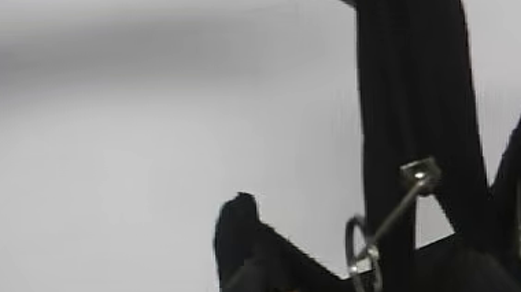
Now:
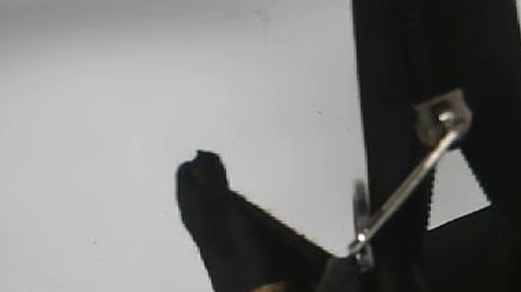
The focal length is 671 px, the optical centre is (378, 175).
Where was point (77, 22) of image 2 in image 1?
[83, 75]
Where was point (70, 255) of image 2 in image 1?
[78, 283]
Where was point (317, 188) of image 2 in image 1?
[299, 224]
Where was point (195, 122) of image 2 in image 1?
[191, 165]
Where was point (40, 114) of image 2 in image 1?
[49, 157]
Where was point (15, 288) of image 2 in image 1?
out of view
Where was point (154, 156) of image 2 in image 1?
[154, 195]
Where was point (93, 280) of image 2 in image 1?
out of view
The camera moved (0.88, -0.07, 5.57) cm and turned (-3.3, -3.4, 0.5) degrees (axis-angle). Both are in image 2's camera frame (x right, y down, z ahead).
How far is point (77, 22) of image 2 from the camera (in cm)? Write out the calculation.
Match in image 1: (83, 75)
Lens distortion: small
Corrected for the turn = (83, 75) rotated by (3.3, 3.4, -0.5) degrees = (126, 40)
Shift in x = 126 - 77 = 49 px
Pixels from centre = 126 - 378 = -252 px
Depth = (focal length * move right - pixels from centre * move ahead) / shift = (671 * 0.88 - (-252) * 5.57) / 49 = (590.48 - (-1403.64)) / 49 = 1994.12 / 49 = 40.7 cm
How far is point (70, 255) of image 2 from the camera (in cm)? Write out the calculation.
Match in image 1: (78, 283)
Lens distortion: small
Corrected for the turn = (78, 283) rotated by (3.3, 3.4, -0.5) degrees = (127, 244)
Shift in x = 127 - 70 = 57 px
Pixels from centre = 127 - 378 = -251 px
Depth = (focal length * move right - pixels from centre * move ahead) / shift = (671 * 0.88 - (-251) * 5.57) / 57 = (590.48 - (-1398.07)) / 57 = 1988.55 / 57 = 34.9 cm
